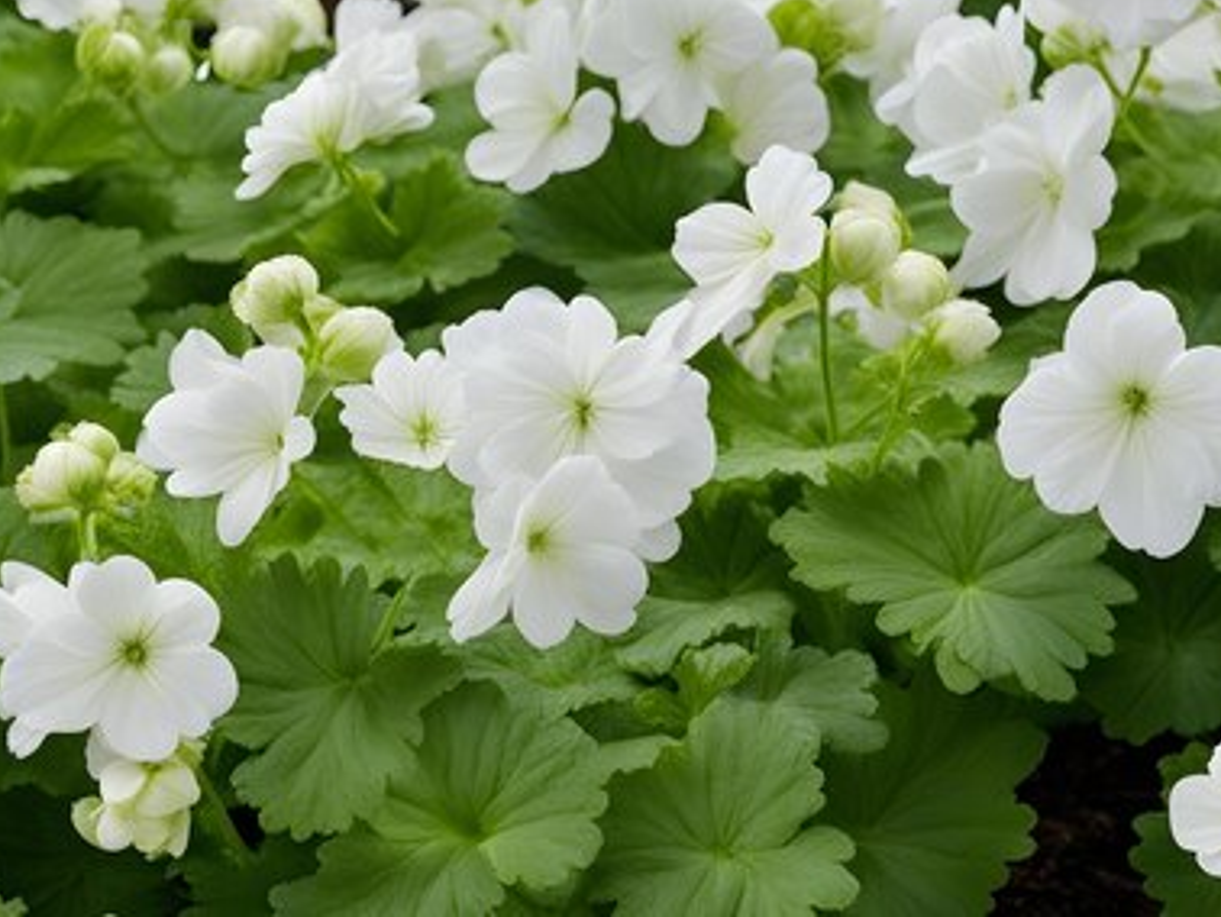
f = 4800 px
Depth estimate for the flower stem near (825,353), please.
About 92.8 cm.

